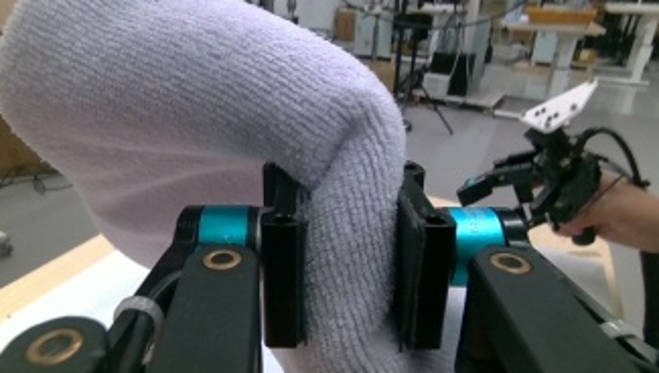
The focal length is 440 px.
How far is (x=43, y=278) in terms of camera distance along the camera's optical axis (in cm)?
46.6

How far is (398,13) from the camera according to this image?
3587 millimetres

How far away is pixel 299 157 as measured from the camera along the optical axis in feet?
0.282

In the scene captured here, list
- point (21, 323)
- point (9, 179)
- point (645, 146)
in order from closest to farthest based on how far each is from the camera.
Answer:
point (21, 323), point (9, 179), point (645, 146)

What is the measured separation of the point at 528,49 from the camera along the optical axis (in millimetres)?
4126

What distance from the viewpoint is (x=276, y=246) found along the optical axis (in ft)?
0.255

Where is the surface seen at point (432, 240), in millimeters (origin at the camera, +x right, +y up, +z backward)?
(18, -9, -78)

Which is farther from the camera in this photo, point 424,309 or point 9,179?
point 9,179

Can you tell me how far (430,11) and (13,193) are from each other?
10.899 ft

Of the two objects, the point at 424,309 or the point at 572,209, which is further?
the point at 572,209

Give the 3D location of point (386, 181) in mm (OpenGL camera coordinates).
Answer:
(11, 1, -88)

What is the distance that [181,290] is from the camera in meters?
0.062

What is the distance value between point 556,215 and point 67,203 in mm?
1952

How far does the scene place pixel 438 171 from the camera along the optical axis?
2.418 metres

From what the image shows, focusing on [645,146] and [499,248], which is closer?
[499,248]

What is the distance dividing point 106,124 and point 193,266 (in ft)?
0.133

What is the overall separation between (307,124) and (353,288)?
0.107ft

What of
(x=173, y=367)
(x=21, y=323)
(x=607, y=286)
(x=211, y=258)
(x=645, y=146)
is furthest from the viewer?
(x=645, y=146)

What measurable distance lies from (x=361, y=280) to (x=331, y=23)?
181.93 inches

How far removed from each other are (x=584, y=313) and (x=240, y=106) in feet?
0.213

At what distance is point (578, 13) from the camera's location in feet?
10.369

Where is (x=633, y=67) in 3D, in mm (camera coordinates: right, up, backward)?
(2736, 1077, -4131)

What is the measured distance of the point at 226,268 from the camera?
0.224ft
